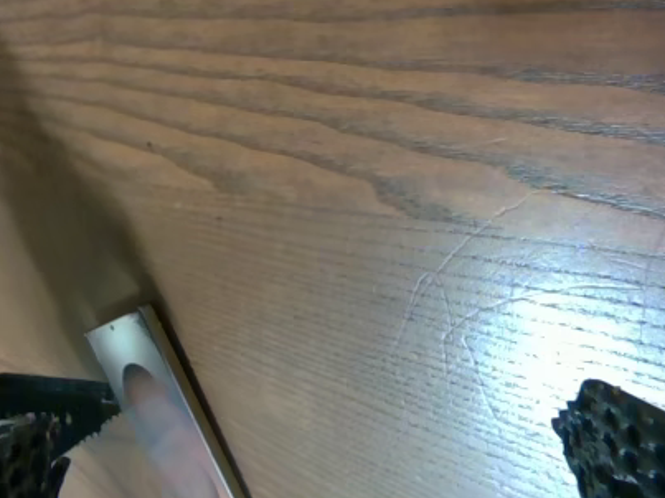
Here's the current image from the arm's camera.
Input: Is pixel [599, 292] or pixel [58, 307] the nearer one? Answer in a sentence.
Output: It's pixel [599, 292].
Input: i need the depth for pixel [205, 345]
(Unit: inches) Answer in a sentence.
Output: The camera is 10.5 inches from pixel [205, 345].
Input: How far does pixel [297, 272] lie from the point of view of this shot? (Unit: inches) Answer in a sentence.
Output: Its depth is about 8.5 inches.
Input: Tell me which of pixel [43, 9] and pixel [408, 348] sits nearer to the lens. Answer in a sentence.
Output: Pixel [408, 348] is nearer the lens.
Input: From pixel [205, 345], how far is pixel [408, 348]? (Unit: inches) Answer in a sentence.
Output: I'd say 4.6 inches.
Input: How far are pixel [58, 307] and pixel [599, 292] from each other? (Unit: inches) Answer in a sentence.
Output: That's roughly 13.1 inches.
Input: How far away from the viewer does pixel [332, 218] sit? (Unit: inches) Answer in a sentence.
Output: Its depth is about 7.8 inches.
